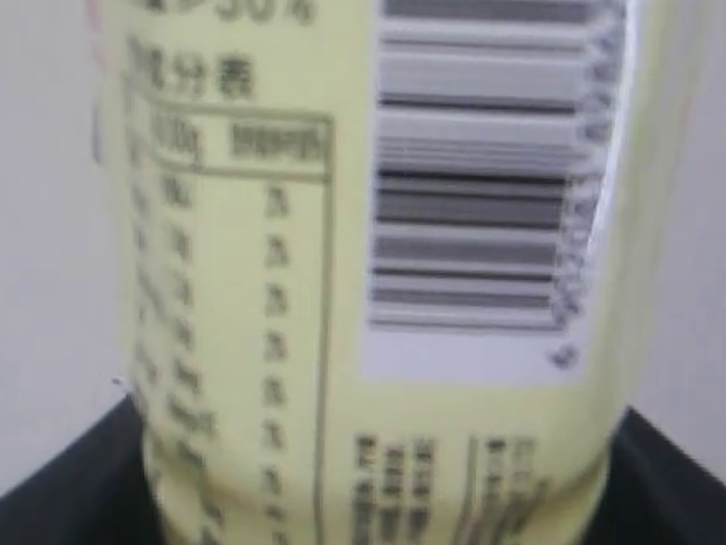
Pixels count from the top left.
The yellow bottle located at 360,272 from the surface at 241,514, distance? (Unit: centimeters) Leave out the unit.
2.8
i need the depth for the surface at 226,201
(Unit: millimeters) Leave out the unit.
62
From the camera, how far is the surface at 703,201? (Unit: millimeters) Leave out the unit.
175
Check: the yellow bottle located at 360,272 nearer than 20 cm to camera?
Yes.
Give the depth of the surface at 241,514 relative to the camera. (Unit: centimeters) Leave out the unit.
7.7
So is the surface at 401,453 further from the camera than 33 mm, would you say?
Yes.
